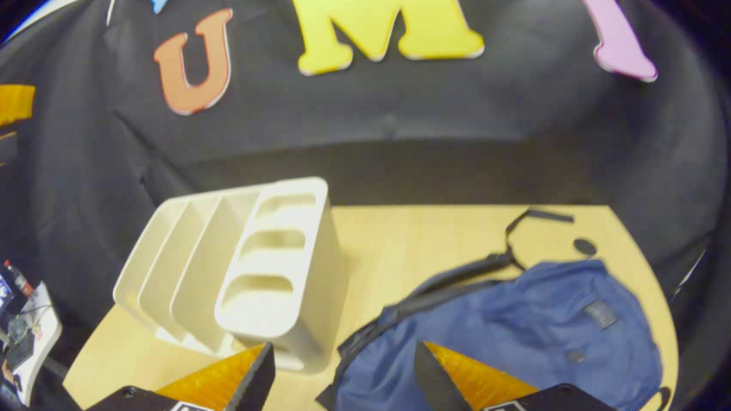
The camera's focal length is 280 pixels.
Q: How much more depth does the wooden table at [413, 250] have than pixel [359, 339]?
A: The wooden table at [413, 250] is farther by 0.205 meters.
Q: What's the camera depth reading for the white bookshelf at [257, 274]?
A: 0.299 meters from the camera.
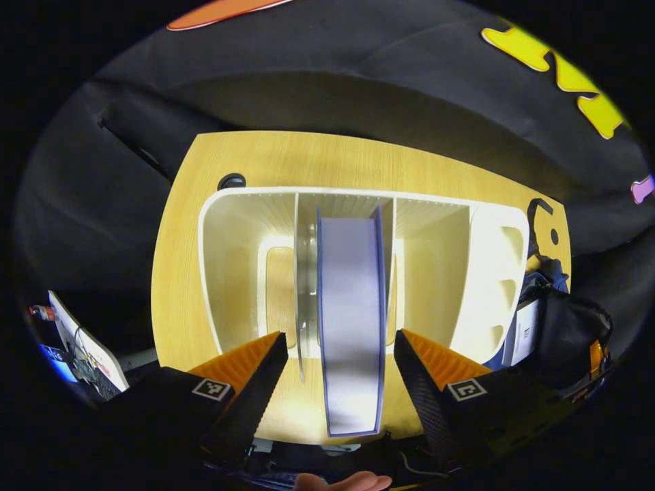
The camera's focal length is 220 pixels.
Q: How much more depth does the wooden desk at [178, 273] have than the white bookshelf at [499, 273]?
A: The wooden desk at [178, 273] is farther by 0.135 meters.
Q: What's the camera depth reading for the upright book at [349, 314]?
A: 0.103 meters from the camera.
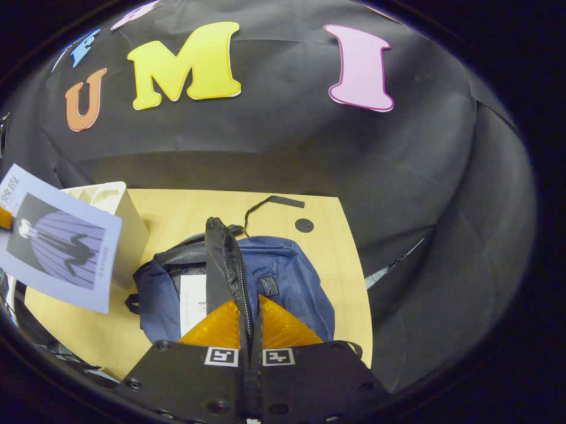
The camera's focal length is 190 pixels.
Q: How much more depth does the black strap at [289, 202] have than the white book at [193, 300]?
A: The black strap at [289, 202] is farther by 0.319 meters.
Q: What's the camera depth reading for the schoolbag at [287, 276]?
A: 0.381 meters from the camera.
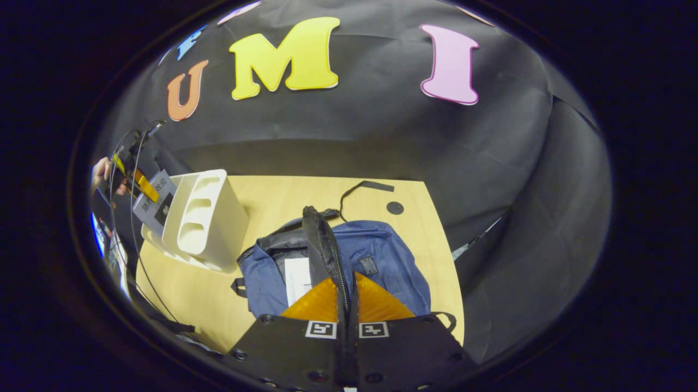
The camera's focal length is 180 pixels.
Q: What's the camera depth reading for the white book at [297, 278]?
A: 0.345 meters from the camera.
